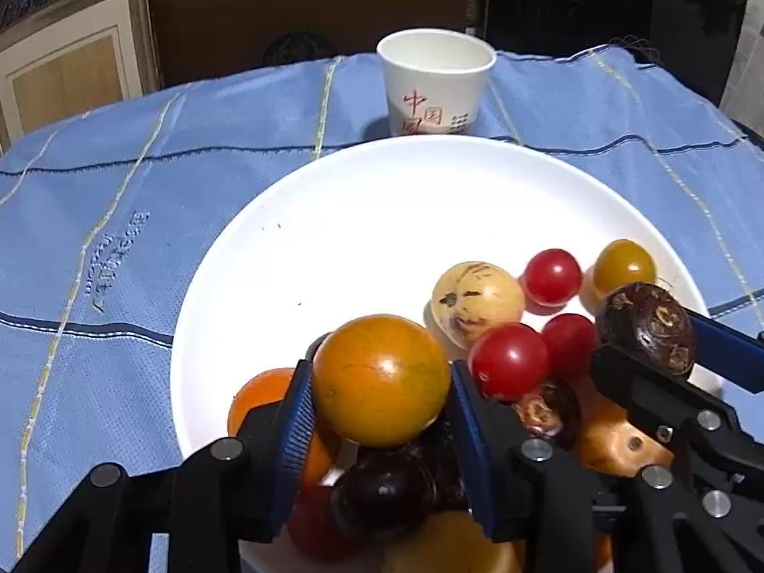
- Which side of the image centre is crowded by the red tomato @ column 506, row 360, left or right?
- right
- If you convert top-origin pixel y to y-up coordinates using y' = height - y, which has the smaller y', the smooth orange-yellow round fruit @ column 380, row 374 or the paper cup?
- the smooth orange-yellow round fruit
- A vertical line sweeps across the photo from right to left. Which does it reach last, the red tomato @ column 506, row 360 or the smooth orange-yellow round fruit @ column 380, row 374?
- the smooth orange-yellow round fruit
- Which of the smooth orange-yellow round fruit @ column 380, row 374 or the paper cup could the wrist camera touch with a longer straight move?
- the paper cup
- Reading the photo row by row from the top, which of the paper cup or the red tomato @ column 506, row 360 would you reach first?
- the paper cup
